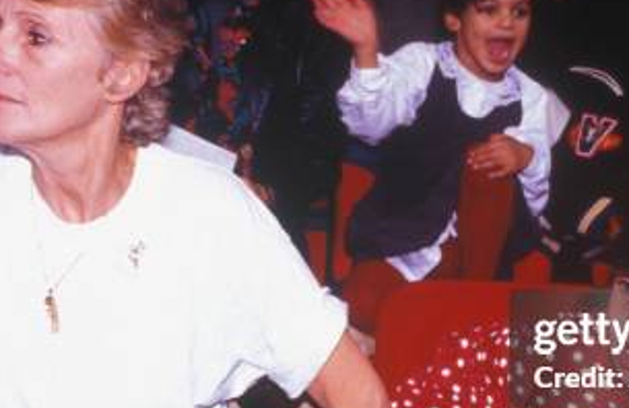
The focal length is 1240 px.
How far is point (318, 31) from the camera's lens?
2.41m

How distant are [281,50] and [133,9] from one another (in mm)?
948

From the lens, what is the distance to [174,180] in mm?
1519

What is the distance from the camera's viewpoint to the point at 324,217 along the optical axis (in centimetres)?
251

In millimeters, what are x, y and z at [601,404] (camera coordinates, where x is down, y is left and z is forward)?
(245, -349, 1493)

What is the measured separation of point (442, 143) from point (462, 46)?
0.63 feet

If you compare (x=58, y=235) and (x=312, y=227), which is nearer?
(x=58, y=235)

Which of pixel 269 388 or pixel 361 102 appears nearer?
pixel 269 388

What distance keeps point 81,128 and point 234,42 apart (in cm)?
96

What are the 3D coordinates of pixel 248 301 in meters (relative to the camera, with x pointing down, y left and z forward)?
(0.12, 0.08, 1.47)

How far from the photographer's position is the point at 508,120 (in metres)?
2.37

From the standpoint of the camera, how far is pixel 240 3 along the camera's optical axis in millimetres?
2430

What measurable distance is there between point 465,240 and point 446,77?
314 mm

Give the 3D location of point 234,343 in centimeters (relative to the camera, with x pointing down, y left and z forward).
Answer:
(17, 10, 149)

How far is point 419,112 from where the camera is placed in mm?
2345

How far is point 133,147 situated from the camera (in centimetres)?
155

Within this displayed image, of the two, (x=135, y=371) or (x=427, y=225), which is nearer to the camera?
(x=135, y=371)

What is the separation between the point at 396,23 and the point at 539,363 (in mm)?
1241

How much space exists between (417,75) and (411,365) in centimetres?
83

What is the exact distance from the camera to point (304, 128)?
2.38 meters

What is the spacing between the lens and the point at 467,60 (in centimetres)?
238
